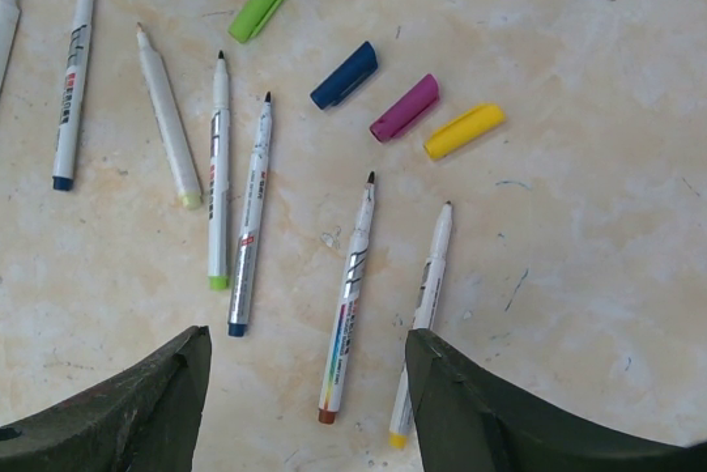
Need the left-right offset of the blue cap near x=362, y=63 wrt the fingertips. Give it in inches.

1.0 in right, approximately.

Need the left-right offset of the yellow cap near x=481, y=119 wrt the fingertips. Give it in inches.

3.4 in right, approximately.

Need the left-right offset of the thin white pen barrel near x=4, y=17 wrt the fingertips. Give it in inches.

7.3 in left, approximately.

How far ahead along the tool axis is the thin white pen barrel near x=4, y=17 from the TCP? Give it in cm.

Roughly 23.0 cm ahead of the tips.

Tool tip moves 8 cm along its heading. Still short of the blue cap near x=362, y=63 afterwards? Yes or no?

Yes

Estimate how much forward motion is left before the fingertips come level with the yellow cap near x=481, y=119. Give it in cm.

The yellow cap near x=481, y=119: 14.5 cm.

